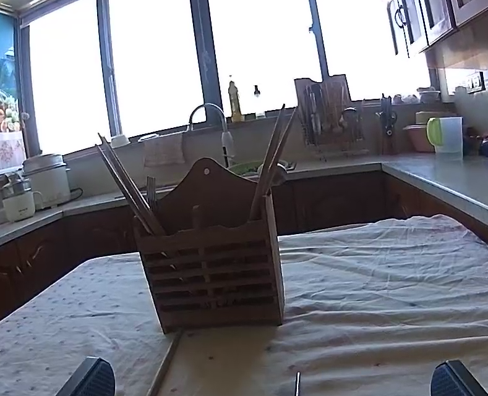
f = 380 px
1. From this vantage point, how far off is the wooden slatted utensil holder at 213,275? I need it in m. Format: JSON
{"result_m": 0.4}
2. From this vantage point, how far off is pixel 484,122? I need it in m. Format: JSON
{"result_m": 1.5}
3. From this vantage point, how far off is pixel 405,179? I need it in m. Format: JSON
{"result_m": 1.0}
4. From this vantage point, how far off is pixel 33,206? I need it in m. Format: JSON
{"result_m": 1.7}
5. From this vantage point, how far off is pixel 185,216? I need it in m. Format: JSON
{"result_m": 0.4}
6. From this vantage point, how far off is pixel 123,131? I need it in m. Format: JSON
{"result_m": 2.3}
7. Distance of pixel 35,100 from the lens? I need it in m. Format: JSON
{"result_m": 2.4}
